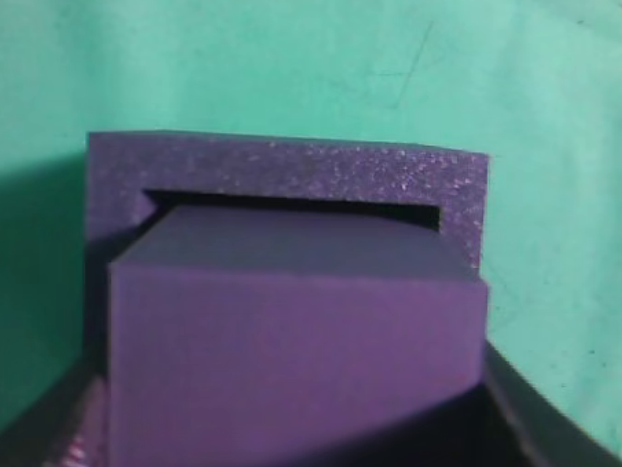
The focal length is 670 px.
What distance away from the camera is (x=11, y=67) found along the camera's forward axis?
7.97 inches

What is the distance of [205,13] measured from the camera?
0.206 meters

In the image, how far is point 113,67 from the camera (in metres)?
0.203

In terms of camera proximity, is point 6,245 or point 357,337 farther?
point 6,245

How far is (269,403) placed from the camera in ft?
0.302

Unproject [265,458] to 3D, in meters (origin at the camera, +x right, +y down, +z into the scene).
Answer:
(-0.006, 0.030, 0.094)

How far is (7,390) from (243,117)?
0.373ft

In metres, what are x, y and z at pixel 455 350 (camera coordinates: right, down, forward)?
(0.020, 0.016, 0.094)

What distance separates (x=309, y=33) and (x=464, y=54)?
51 millimetres

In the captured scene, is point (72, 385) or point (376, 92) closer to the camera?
point (72, 385)

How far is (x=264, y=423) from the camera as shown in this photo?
9.3 cm

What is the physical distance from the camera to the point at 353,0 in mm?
211

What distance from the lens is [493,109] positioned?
220mm

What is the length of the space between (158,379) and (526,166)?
0.167 meters

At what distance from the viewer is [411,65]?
0.705 ft

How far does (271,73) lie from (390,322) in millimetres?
135

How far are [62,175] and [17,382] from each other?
0.067 metres

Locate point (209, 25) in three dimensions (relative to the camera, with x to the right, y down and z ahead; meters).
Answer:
(-0.032, -0.065, 0.206)

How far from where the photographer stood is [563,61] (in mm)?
223

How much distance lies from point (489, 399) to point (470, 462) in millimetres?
13

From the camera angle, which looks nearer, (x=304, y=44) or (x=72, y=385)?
(x=72, y=385)
